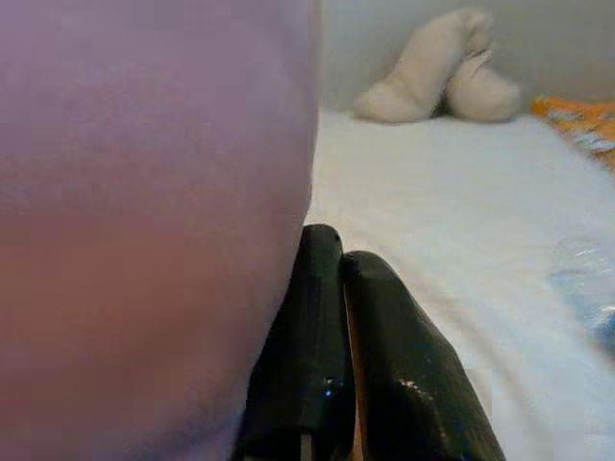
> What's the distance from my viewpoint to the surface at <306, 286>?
About 7.1cm from the camera.
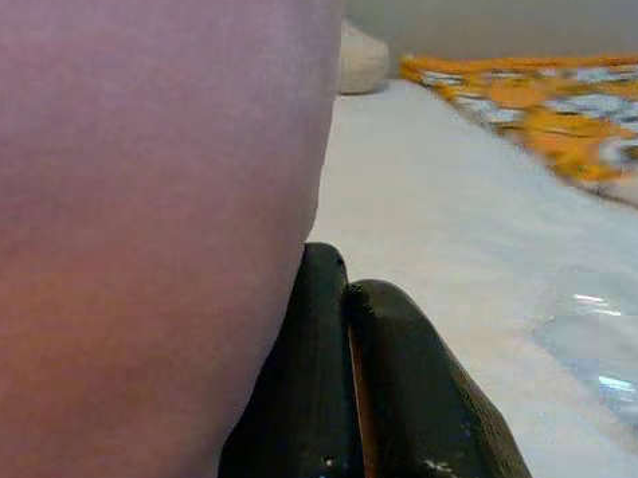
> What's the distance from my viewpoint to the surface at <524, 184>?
About 64.6cm from the camera.
